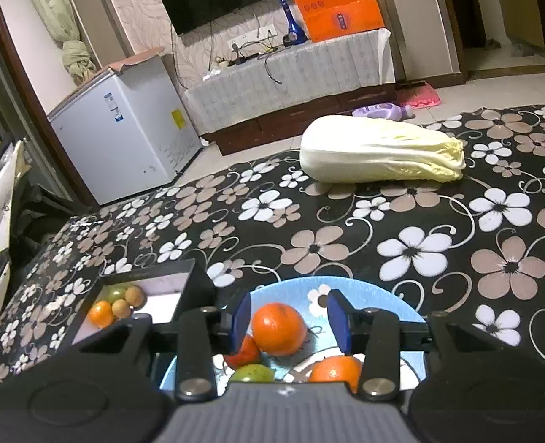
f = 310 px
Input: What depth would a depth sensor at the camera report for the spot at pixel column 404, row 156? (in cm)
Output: about 32.0 cm
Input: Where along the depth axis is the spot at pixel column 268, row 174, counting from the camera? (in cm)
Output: about 49.9 cm
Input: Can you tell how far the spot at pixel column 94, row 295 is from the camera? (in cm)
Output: about 35.2 cm
